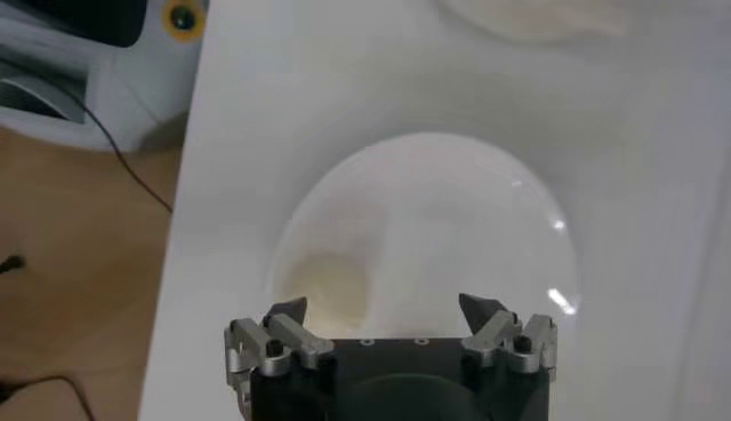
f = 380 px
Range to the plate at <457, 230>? 38.0cm
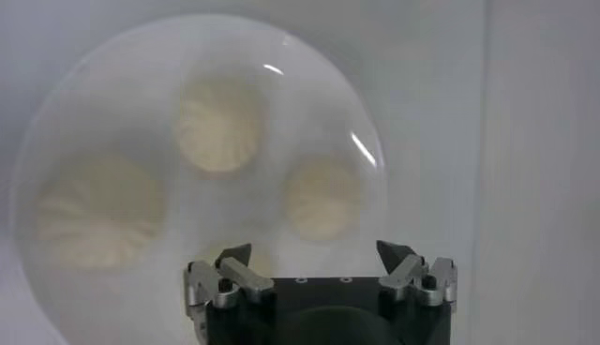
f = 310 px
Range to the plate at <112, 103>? 23.6cm
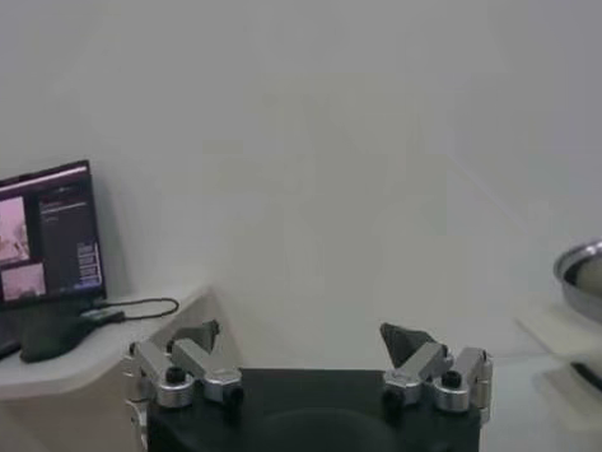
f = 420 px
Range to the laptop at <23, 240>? 79.5cm
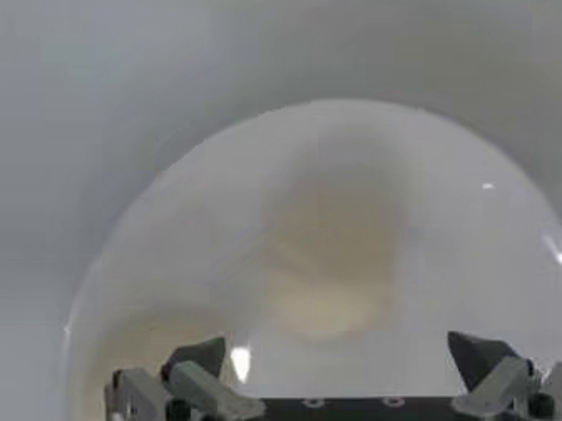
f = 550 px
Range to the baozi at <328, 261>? 32.0cm
